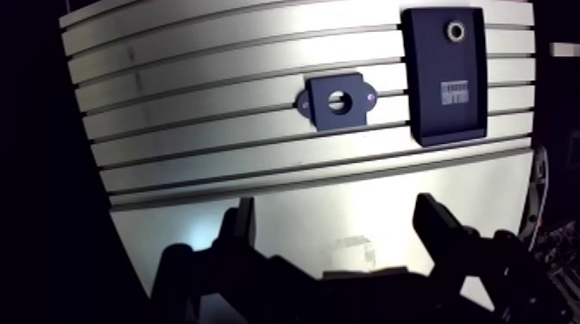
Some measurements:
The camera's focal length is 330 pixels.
Give me the range from the camera to the dark rectangular tray at 444,121. (in millimeters)
=> about 478 mm
Length of the straight line joining the housing at 320,104 and the bearing at 455,30 in millimeters?
=> about 245 mm
For my lab report, what is the width of the housing at 320,104 in millimeters?
=> about 76 mm
I'd like the distance from the camera to the slotted table at 216,111. (in millimeters)
=> about 484 mm
